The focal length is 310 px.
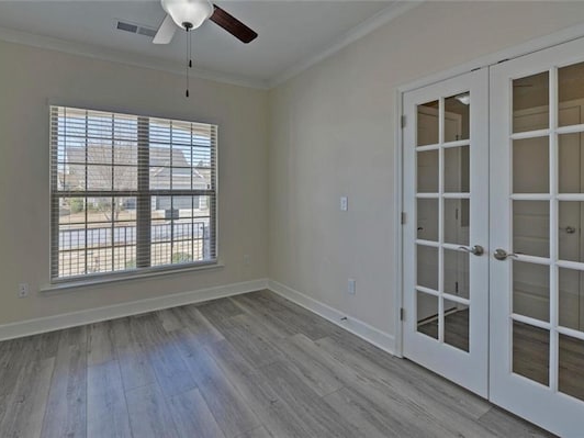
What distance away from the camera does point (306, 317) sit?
3.40 meters

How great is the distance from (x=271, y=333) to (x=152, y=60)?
320 centimetres

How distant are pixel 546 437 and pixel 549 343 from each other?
19.9 inches

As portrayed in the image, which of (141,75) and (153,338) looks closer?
(153,338)

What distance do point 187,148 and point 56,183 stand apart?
142 cm

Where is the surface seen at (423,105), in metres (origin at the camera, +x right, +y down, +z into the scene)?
(1.01, -0.88, 2.48)

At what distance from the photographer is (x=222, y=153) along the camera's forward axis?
3956 millimetres

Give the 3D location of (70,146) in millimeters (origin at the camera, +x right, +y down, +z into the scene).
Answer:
(-2258, -738, 2985)

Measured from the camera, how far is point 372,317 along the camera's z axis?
9.44 ft

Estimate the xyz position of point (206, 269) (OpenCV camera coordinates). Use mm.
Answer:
(-1096, 644, 3874)

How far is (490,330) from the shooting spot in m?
2.11

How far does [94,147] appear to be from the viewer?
3.10m

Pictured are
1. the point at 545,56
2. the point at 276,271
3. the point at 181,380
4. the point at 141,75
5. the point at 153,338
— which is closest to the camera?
the point at 545,56

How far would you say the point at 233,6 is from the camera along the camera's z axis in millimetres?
2429

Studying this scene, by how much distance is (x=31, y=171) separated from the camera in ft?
9.16

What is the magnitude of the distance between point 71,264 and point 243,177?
7.24 ft

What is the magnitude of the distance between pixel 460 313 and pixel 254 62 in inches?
128

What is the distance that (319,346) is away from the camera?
2.78 m

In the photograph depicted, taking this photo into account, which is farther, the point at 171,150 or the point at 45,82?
the point at 171,150

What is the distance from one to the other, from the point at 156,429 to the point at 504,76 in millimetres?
2957

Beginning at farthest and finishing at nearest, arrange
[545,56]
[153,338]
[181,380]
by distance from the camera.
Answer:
[153,338] > [181,380] > [545,56]

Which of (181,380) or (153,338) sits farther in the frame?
(153,338)

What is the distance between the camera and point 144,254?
344 cm
